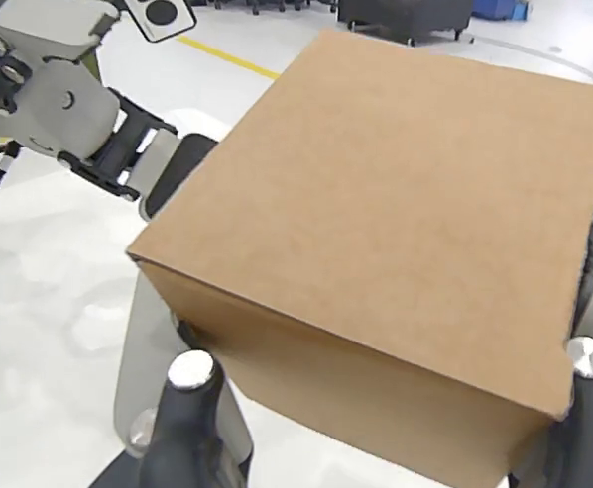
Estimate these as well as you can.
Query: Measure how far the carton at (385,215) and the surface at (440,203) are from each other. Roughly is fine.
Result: about 1 cm
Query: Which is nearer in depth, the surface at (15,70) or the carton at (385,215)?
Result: the carton at (385,215)
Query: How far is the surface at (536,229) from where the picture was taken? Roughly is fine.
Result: about 8 cm
